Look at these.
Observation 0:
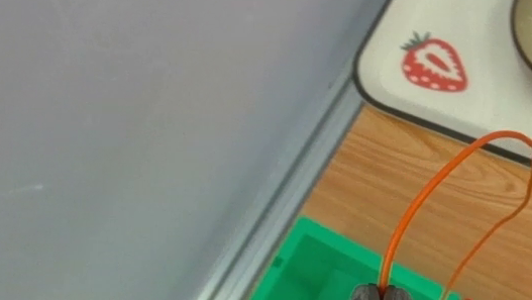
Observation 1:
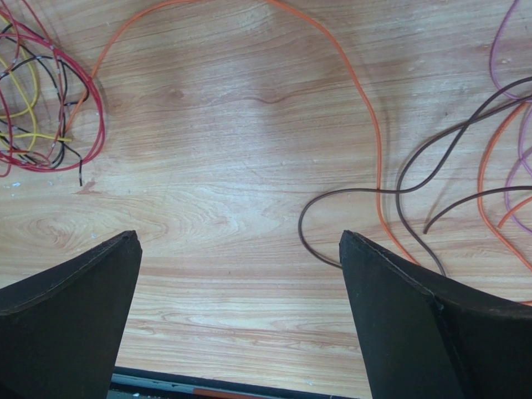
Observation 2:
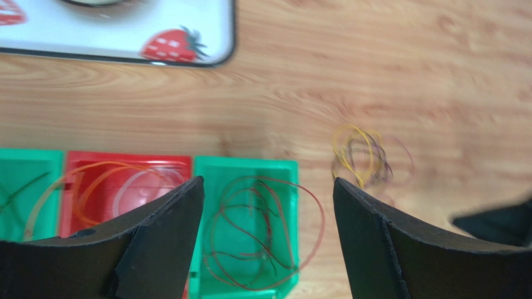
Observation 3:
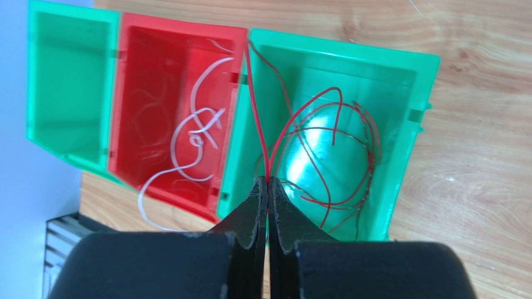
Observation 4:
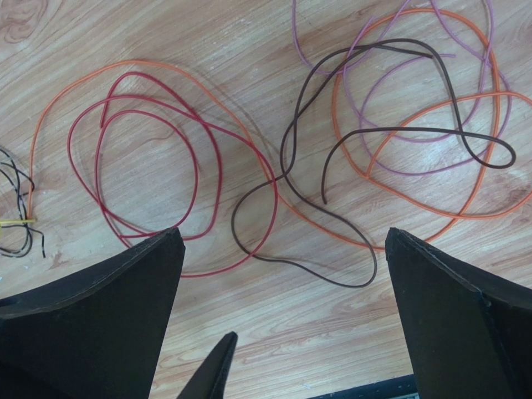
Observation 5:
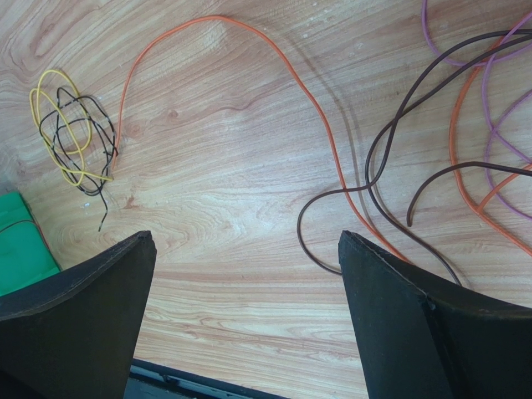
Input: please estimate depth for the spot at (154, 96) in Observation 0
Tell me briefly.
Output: Close to 436 millimeters.
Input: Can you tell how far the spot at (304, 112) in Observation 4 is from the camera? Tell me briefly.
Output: Somewhere near 226 millimeters.
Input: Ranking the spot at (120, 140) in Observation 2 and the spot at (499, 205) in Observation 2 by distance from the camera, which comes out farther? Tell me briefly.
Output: That's the spot at (120, 140) in Observation 2.
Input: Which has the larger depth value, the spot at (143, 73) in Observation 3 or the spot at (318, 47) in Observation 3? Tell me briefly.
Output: The spot at (143, 73) in Observation 3 is farther.
